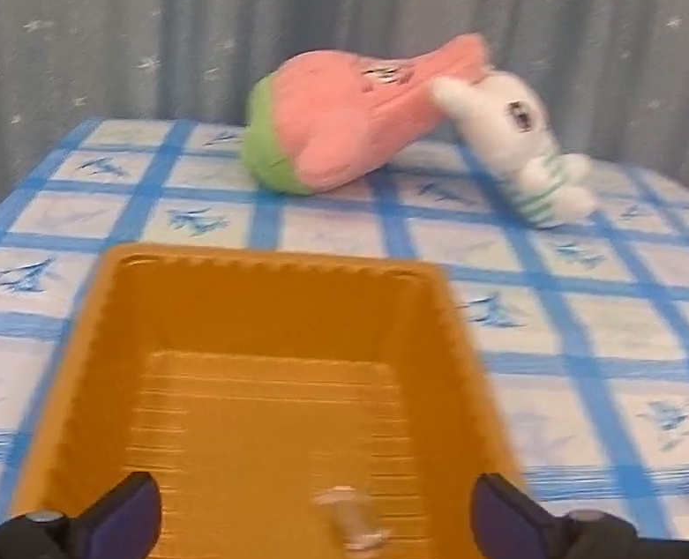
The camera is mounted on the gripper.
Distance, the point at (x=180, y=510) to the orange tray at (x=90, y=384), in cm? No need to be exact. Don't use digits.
Eight centimetres
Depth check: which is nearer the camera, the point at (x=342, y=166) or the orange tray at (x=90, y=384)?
The orange tray at (x=90, y=384)
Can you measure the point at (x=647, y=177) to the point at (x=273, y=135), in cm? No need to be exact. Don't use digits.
Fifty-four centimetres
